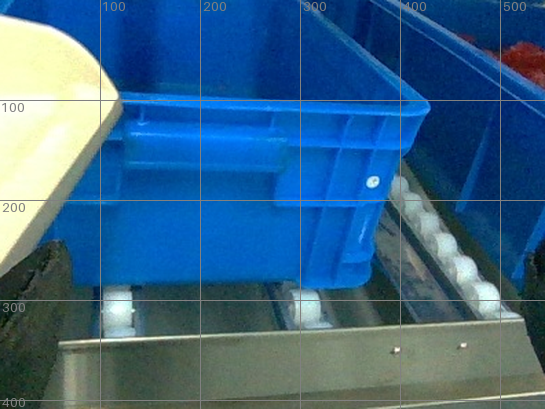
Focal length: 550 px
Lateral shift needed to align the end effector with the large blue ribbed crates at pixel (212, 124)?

Left: 2.6 centimeters.

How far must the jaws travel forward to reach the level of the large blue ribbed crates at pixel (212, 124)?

23.1 centimeters.

